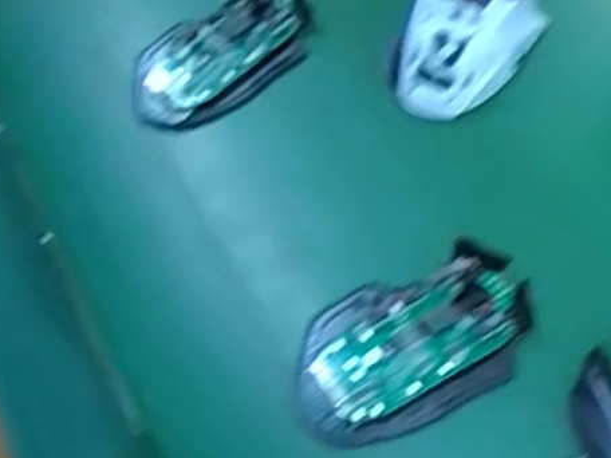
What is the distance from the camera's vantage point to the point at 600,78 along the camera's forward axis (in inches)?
23.91

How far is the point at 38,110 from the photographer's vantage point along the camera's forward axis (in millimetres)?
583

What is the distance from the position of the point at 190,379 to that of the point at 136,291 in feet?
0.19

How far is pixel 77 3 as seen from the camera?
0.64m

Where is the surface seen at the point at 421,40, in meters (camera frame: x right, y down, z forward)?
(0.065, -0.106, 0.516)

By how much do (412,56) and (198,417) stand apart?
22.2 centimetres

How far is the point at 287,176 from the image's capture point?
553 millimetres

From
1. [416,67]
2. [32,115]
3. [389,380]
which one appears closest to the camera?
[389,380]

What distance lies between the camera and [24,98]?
0.59 meters

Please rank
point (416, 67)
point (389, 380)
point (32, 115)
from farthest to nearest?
point (32, 115) > point (416, 67) > point (389, 380)

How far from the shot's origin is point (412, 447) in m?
0.43

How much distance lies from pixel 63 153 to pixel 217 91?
0.09 metres

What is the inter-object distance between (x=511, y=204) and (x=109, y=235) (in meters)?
0.26

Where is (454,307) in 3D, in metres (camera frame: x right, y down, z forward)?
(0.073, 0.038, 0.450)

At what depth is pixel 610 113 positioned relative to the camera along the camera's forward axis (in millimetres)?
603

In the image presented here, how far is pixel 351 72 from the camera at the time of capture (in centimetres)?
58.1

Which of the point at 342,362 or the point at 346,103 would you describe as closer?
the point at 342,362

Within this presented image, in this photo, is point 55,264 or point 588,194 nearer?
point 55,264

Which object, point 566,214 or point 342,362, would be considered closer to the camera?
point 342,362

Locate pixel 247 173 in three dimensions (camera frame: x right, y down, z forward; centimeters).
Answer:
(-3.3, -3.2, 54.5)

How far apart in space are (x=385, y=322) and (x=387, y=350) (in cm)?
1.5

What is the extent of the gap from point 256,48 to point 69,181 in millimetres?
132

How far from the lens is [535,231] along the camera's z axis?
60.5cm
